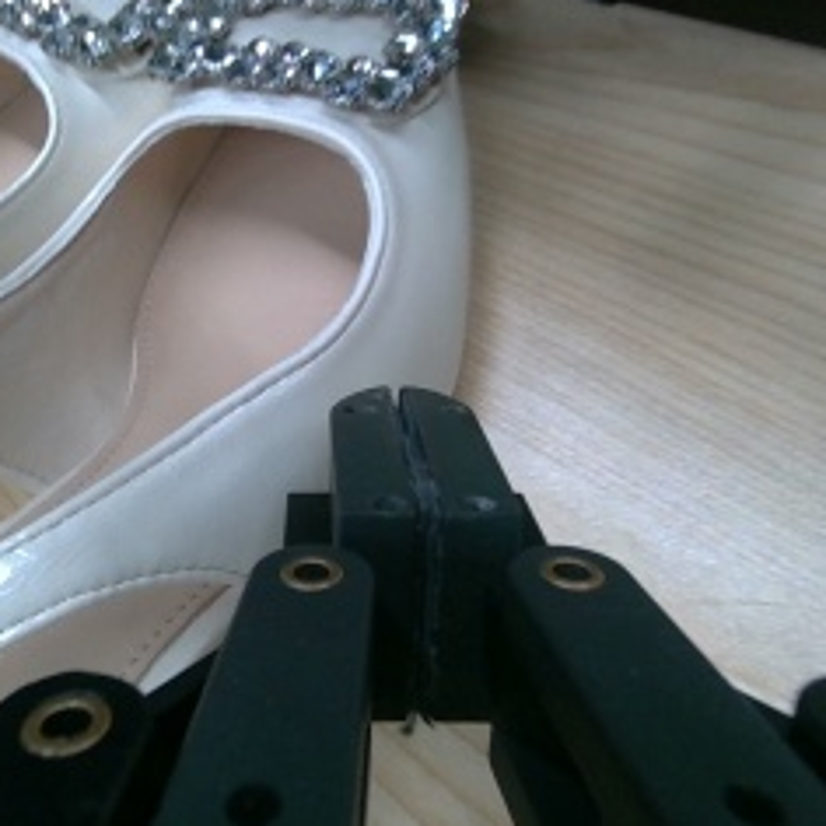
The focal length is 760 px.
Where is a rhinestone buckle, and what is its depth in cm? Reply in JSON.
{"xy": [225, 36], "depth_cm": 15.4}
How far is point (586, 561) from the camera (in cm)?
7.4
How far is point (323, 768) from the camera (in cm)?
5.0
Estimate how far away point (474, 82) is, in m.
0.178
